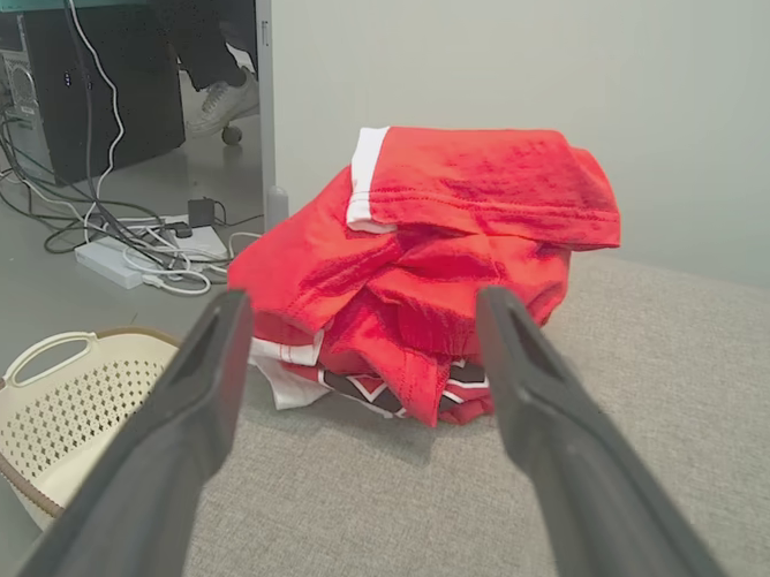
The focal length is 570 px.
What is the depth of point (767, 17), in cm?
61.9
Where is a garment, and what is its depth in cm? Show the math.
Location: (433, 260)
Edges: (309, 406), (519, 130)
Size in the image = √((519 - 309)² + (406 - 130)²) = 347 px
True size ≈ 18.7 cm
Distance from the camera = focal length × true size / size in the image = 570 × 18.7 / 347 = 30.7 cm
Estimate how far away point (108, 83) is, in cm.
142.1
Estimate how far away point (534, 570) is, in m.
0.234
